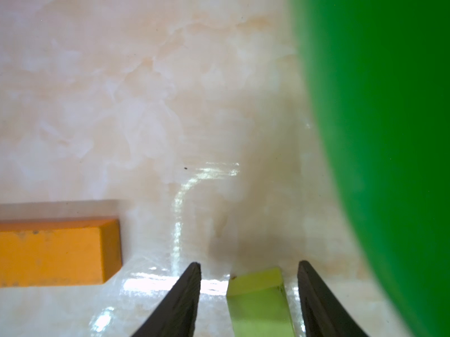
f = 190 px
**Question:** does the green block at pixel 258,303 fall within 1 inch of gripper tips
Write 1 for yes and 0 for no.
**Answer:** 1

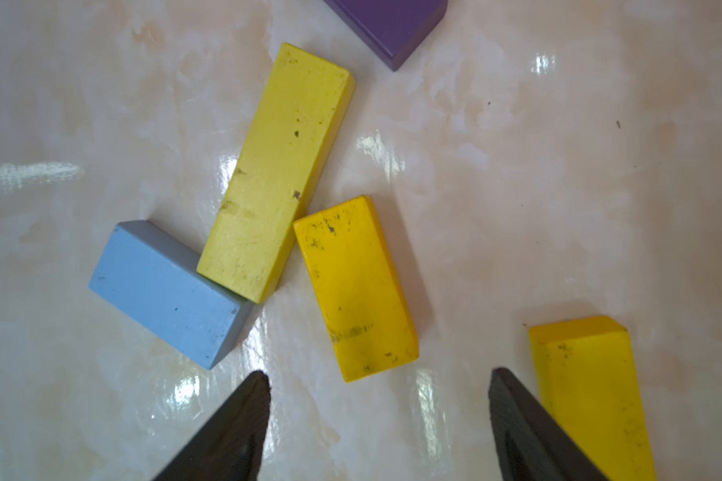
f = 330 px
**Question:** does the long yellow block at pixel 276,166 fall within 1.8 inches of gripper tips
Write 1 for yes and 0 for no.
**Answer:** 0

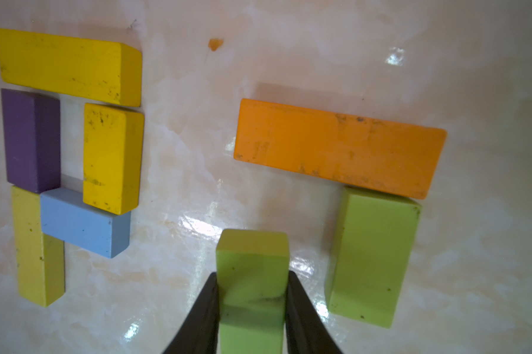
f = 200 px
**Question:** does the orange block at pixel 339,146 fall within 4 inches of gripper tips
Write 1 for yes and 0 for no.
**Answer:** 1

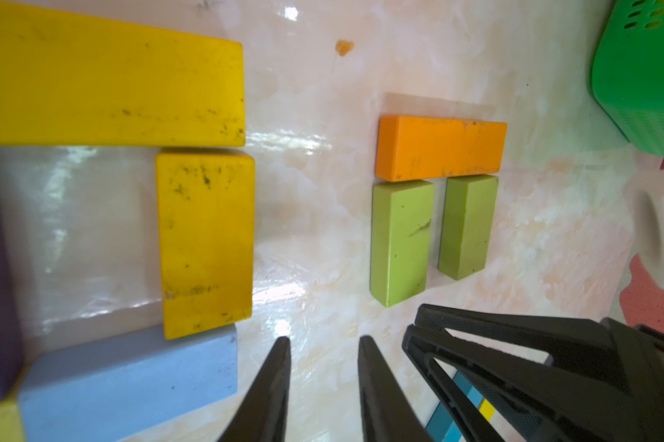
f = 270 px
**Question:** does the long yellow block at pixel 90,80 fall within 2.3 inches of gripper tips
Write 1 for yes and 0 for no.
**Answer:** 0

